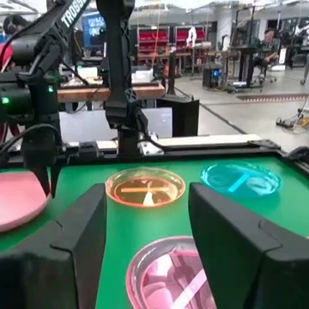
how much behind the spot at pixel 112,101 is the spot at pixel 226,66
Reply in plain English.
The extra depth of the spot at pixel 226,66 over the spot at pixel 112,101 is 483.3 cm.
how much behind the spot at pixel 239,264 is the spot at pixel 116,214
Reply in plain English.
The extra depth of the spot at pixel 116,214 over the spot at pixel 239,264 is 42.3 cm.
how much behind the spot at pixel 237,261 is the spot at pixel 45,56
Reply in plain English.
The extra depth of the spot at pixel 45,56 over the spot at pixel 237,261 is 33.2 cm.
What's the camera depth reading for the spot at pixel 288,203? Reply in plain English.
Relative to the camera, the spot at pixel 288,203 sits at a depth of 54.1 cm.
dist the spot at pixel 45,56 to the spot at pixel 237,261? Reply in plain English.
A string stretched from the spot at pixel 45,56 to the spot at pixel 237,261 would measure 42.0 cm.
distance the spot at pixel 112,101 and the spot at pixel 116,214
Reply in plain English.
Taking depth into account, the spot at pixel 112,101 and the spot at pixel 116,214 are 27.3 cm apart.
